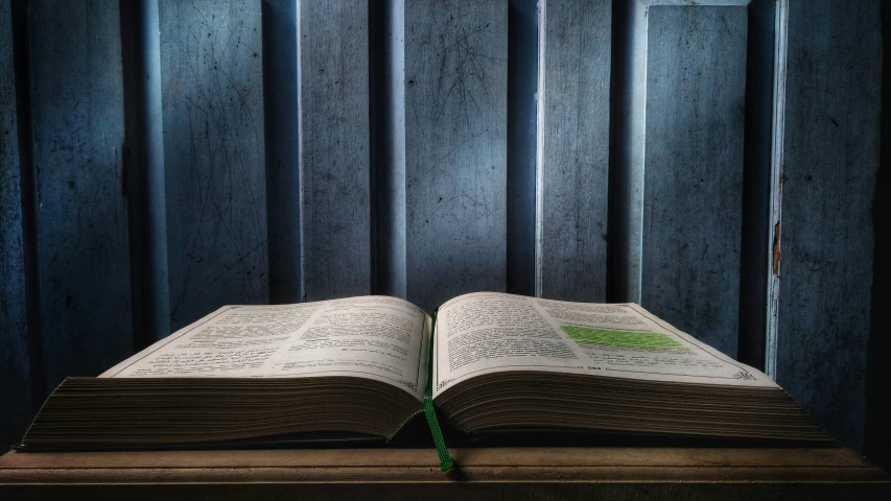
The distance between the camera and pixel (381, 392) comes out to 302 mm.
Measured in 3D, the distance from pixel (146, 388) to the green ribbon bookmark at pixel (430, 408) is 128 mm.
The green ribbon bookmark at pixel (430, 408) sits 298 mm from the camera.
The photo places pixel (750, 416) at a depth of 299 mm.
